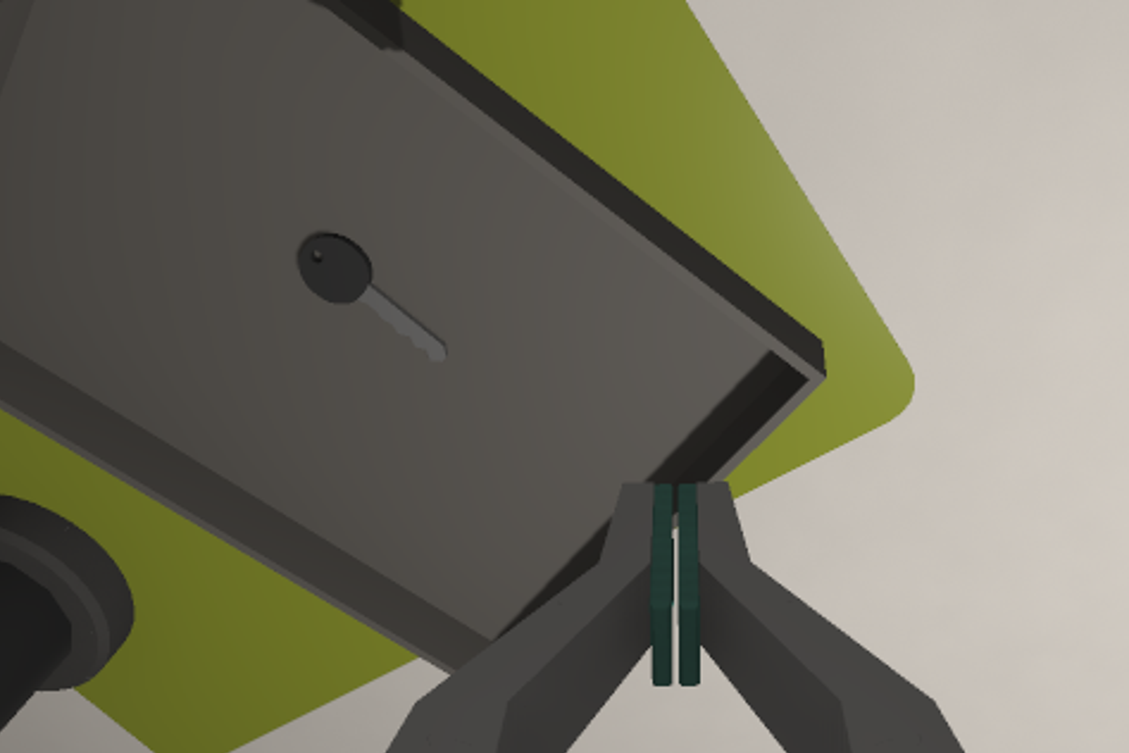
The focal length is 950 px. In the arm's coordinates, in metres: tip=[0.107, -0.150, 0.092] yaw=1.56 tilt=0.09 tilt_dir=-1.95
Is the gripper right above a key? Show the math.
Key: pixel (353, 282)
Spot straight below the gripper: (726, 172)
Error right in the picture: about -0.119 m
Error up in the picture: about -0.034 m
Picture right, in the arm's axes = (cos(yaw), sin(yaw)) = (cos(1.56), sin(1.56)) = (0.011, 1.000)
Picture up, in the arm's axes = (-sin(yaw), cos(yaw)) = (-1.000, 0.011)
Move = error right * picture right + error up * picture up = -0.119 * (0.011, 1.000) + (-0.034) * (-1.000, 0.011) = (0.033, -0.119) m
Goal = tip + move = (0.107, -0.150) + (0.033, -0.119) = (0.140, -0.269) m
Length of the move = sqrt(0.033^2 + (-0.119)^2) = 0.123 m
Lined up (within 0.02 m)? 0.123 >= 0.02, so no
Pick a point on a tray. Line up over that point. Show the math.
Tray: pixel (287, 408)
Spot straight below the gripper: (726, 172)
Error right in the picture: about -0.153 m
Error up in the picture: about -0.084 m
Picture right, in the arm's axes = (cos(yaw), sin(yaw)) = (cos(1.56), sin(1.56)) = (0.011, 1.000)
Picture up, in the arm's axes = (-sin(yaw), cos(yaw)) = (-1.000, 0.011)
Move = error right * picture right + error up * picture up = -0.153 * (0.011, 1.000) + (-0.084) * (-1.000, 0.011) = (0.082, -0.154) m
Goal = tip + move = (0.107, -0.150) + (0.082, -0.154) = (0.189, -0.304) m
Length of the move = sqrt(0.082^2 + (-0.154)^2) = 0.174 m
Lined up before the move (within 0.02 m)? 0.174 >= 0.02, so no
